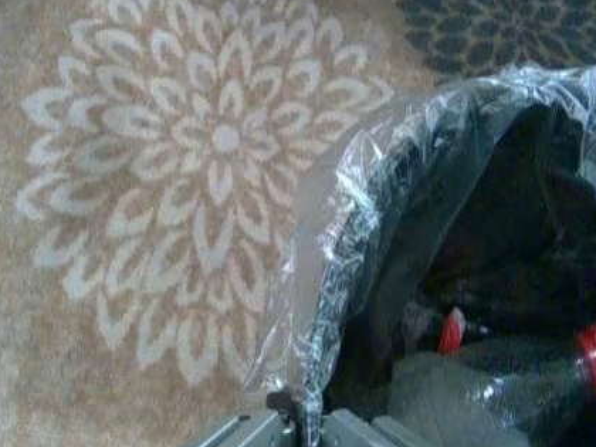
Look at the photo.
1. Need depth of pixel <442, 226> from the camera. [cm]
About 21.2 cm.
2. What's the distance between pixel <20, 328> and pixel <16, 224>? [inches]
About 3.4 in.
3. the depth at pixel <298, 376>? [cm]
About 16.2 cm.
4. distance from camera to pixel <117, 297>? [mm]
About 448 mm.
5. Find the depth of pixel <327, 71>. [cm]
About 60.9 cm.
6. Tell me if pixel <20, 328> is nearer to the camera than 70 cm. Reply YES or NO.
YES.
